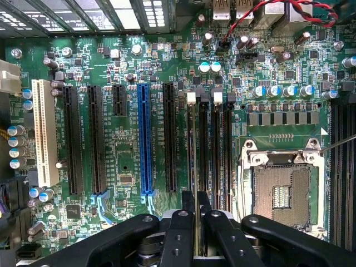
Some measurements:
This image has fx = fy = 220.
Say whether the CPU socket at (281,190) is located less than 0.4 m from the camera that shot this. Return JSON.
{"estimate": true}
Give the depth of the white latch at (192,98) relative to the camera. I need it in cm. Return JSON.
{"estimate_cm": 16.8}
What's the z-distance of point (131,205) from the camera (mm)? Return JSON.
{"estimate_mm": 191}
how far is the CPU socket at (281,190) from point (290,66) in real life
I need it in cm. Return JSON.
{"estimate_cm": 10.7}
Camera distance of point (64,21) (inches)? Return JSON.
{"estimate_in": 6.4}
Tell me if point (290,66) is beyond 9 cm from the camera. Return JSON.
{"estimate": true}
